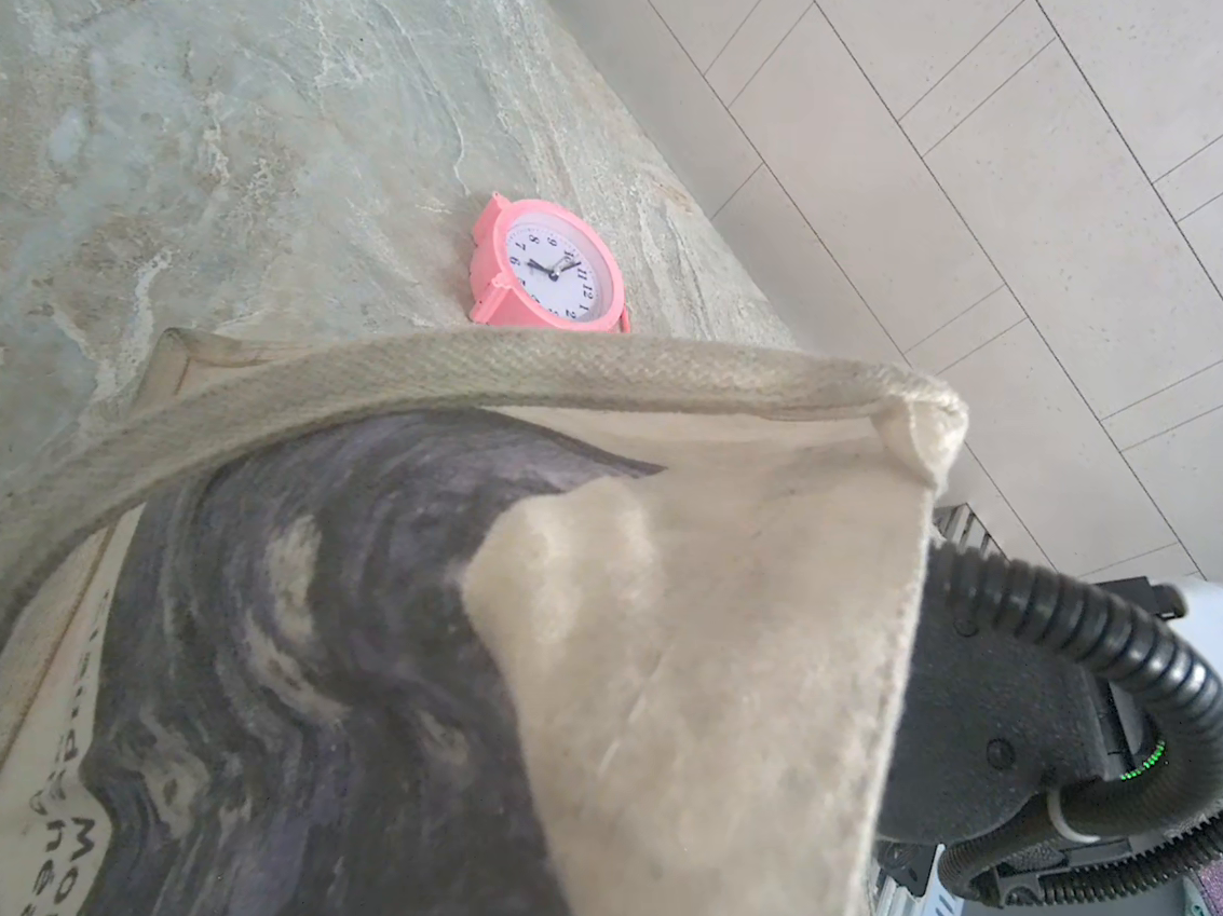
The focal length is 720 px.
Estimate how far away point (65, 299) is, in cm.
34.6
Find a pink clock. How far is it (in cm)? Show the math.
Pixel: (544, 276)
Edges: (472, 258), (618, 269)
Size in the image = sqrt((618 - 472)^2 + (269 - 258)^2) = 146 px
True size ≈ 10.9 cm
Depth = focal length * true size / size in the image = 720 * 10.9 / 146 = 53.8 cm
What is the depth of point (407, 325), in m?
0.457
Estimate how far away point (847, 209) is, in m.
0.696
